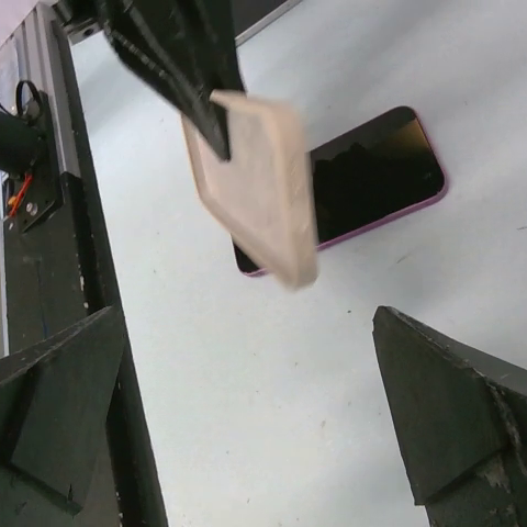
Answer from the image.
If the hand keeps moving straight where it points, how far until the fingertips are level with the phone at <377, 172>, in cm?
approx. 13.7 cm

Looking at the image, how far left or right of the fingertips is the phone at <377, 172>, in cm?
right: 8.1 cm

